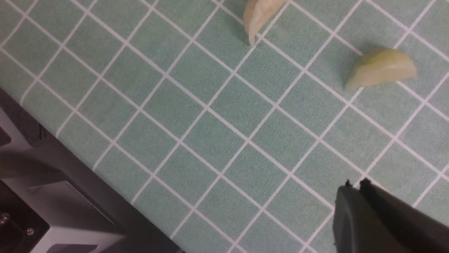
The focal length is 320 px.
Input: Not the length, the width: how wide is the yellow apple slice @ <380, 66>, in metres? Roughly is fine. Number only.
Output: 0.03
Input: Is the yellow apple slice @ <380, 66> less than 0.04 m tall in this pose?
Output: Yes.
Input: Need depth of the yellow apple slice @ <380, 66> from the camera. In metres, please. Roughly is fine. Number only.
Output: 0.25
